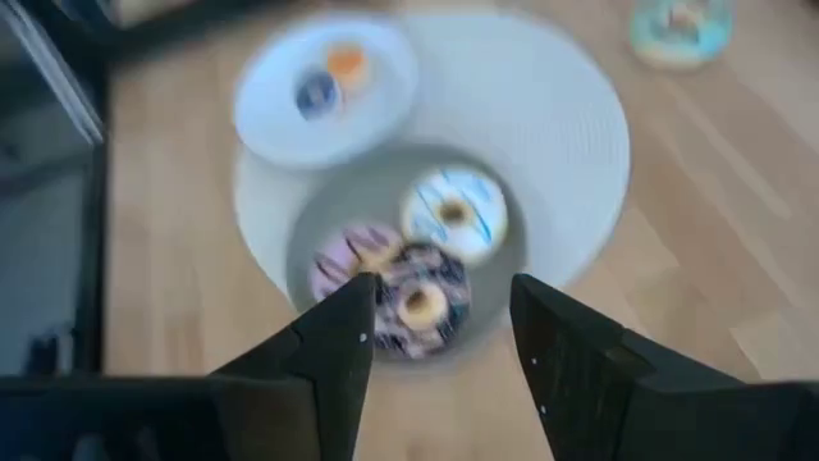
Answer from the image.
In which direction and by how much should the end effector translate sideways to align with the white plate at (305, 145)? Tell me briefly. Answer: Looks like 11.3 cm to the left.
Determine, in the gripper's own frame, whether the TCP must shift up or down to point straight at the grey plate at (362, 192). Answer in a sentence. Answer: It's down in the gripper's frame.
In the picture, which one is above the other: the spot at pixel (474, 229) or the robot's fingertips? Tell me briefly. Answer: The spot at pixel (474, 229) appears above the robot's fingertips in the picture.
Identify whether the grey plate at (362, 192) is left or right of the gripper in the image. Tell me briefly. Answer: My answer: left.
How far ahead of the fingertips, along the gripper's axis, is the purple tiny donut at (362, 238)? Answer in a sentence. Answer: That'd be 21.0 cm.
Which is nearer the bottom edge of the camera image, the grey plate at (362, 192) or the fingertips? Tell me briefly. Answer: The fingertips are nearer the bottom of the camera image than the grey plate at (362, 192).
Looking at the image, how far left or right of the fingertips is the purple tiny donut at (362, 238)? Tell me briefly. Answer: Roughly 4.7 cm to the left.
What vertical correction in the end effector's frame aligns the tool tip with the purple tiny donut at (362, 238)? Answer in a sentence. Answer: The gripper should go 6.6 cm down.
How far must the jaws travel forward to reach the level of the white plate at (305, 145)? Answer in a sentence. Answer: It's 31.5 cm.
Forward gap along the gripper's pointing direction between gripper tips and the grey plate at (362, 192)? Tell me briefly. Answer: Approx. 26.4 cm.
